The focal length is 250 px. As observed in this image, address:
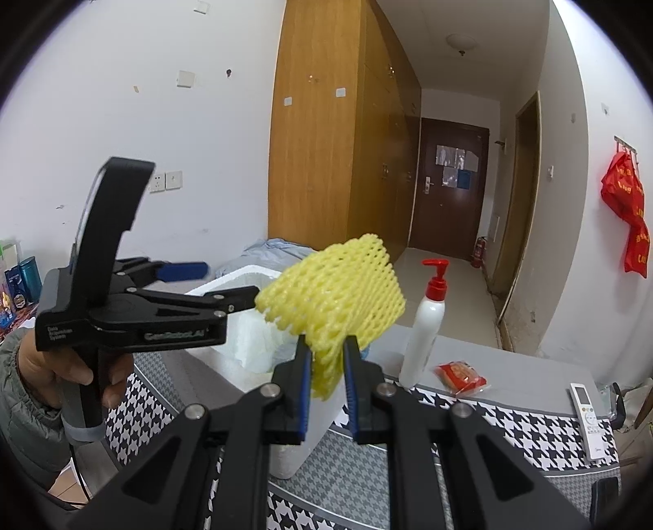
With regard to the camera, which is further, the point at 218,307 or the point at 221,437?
the point at 218,307

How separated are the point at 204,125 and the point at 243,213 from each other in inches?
23.52

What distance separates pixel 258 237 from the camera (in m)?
1.608

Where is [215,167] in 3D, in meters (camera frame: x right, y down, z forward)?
(-0.589, -0.584, 1.138)

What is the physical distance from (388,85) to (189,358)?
2.139 meters

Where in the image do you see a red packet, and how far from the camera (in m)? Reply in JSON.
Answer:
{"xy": [461, 377], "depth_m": 0.329}

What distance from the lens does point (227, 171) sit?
47.86 inches

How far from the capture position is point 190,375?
0.617 ft

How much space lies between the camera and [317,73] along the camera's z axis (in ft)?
3.692

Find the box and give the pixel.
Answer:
(229, 285)

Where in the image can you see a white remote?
[588, 412]

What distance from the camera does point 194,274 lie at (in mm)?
224

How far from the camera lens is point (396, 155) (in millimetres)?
2061

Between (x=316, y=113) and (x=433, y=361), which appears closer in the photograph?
(x=433, y=361)

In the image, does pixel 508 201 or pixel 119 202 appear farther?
pixel 508 201

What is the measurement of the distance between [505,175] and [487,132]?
2.932 feet

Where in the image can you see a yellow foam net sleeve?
(339, 294)

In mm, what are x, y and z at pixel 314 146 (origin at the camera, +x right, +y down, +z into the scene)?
(-69, -763, 1319)

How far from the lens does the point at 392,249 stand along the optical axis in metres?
2.697

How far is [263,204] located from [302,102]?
2.351 ft

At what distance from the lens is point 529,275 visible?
1.326 meters
